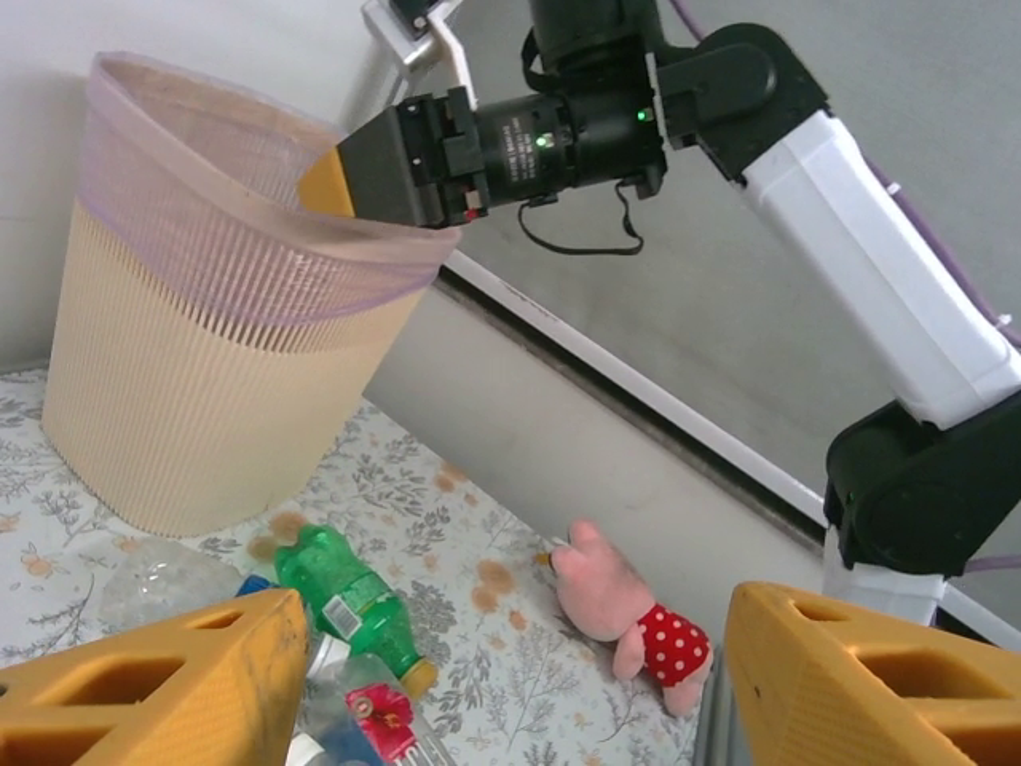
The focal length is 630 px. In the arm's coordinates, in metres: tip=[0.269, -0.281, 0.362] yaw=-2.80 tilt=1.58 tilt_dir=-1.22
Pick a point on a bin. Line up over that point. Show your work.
Bin: pixel (193, 401)
Where the gripper would land: below the picture
Error right in the picture ≈ -0.139 m
Error up in the picture ≈ 0.311 m
Picture right, in the arm's axes = (cos(yaw), sin(yaw)) = (cos(-2.80), sin(-2.80)) = (-0.942, -0.335)
Picture up, in the arm's axes = (-sin(yaw), cos(yaw)) = (0.335, -0.942)
Move = error right × picture right + error up × picture up = -0.139 × (-0.942, -0.335) + 0.311 × (0.335, -0.942) = (0.235, -0.246) m
Target = tip + move = (0.269, -0.281) + (0.235, -0.246) = (0.504, -0.527) m
Distance to move = √(0.235² + (-0.246)²) = 0.340 m
Lined up before moving (within 0.02 m)? 0.340 ≥ 0.02, so no
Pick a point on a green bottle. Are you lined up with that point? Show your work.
Green bottle: pixel (339, 596)
Where the gripper would land: below the picture
Error right in the picture ≈ 0.010 m
Error up in the picture ≈ 0.293 m
Picture right, in the arm's axes = (cos(yaw), sin(yaw)) = (cos(-2.80), sin(-2.80)) = (-0.942, -0.335)
Picture up, in the arm's axes = (-sin(yaw), cos(yaw)) = (0.335, -0.942)
Move = error right × picture right + error up × picture up = 0.010 × (-0.942, -0.335) + 0.293 × (0.335, -0.942) = (0.089, -0.279) m
Target = tip + move = (0.269, -0.281) + (0.089, -0.279) = (0.358, -0.560) m
Distance to move = √(0.089² + (-0.279)²) = 0.293 m
Lined up (within 0.02 m)? 0.293 ≥ 0.02, so no
